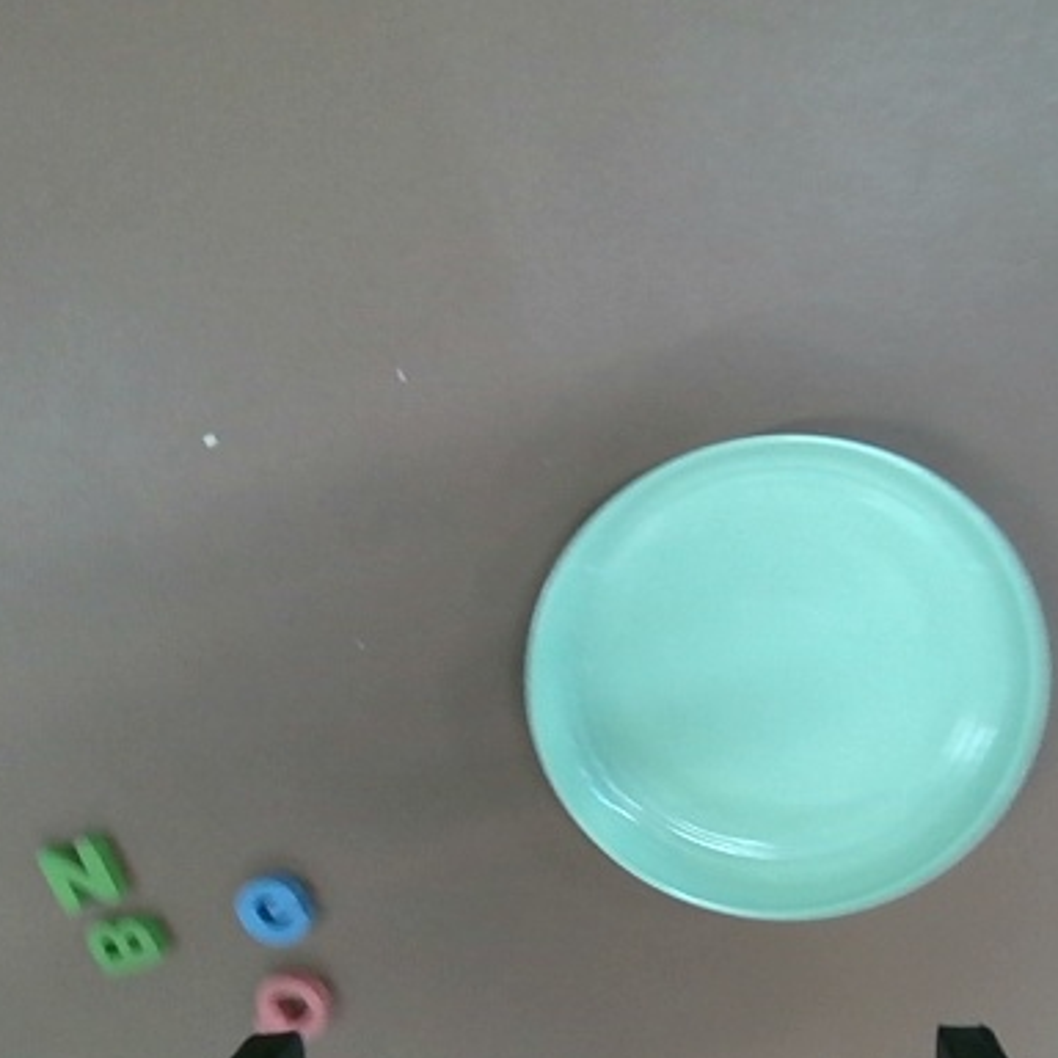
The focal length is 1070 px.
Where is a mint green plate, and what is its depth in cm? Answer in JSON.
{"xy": [786, 643], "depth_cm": 42.6}
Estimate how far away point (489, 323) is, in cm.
39.5
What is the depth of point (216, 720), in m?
0.45
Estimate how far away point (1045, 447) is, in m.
0.40
